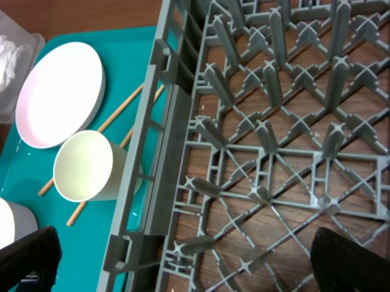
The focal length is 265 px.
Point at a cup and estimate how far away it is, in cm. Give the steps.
Pixel: (85, 165)
Endpoints: (81, 201), (96, 131)
Apparent size = sqrt((96 - 81)**2 + (201 - 131)**2) = 72 px
Real size ~ 7.4 cm
Distance = focal length * real size / apparent size = 265 * 7.4 / 72 = 27.2 cm
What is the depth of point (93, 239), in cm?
34.3
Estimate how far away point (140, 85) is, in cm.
37.8
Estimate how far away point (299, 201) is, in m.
0.254
